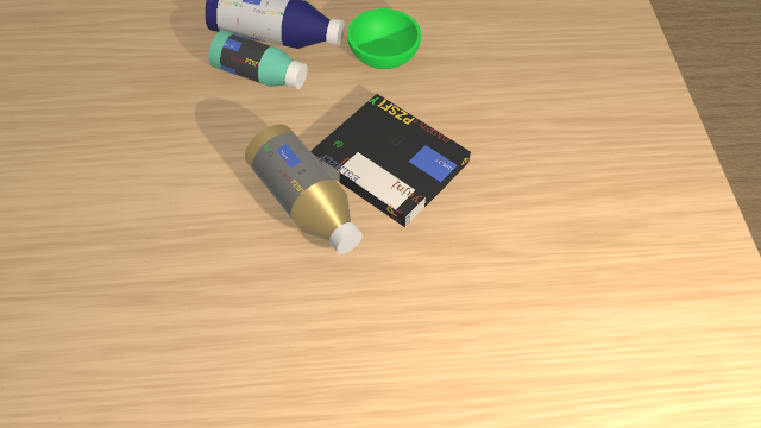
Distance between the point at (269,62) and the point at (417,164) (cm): 20.8 cm
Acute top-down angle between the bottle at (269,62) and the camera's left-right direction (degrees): 23°
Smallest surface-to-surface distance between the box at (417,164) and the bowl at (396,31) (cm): 4.3 cm
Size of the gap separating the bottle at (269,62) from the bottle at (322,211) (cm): 7.9 cm
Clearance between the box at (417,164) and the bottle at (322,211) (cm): 0.7 cm
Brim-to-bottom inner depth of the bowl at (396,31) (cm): 3.0 cm
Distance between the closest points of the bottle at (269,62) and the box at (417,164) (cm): 7.6 cm
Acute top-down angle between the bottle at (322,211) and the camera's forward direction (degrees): 38°
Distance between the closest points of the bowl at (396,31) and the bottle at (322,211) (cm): 14.0 cm
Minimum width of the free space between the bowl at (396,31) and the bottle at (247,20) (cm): 0.7 cm
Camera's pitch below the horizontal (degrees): 55°
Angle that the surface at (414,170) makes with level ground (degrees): 0°
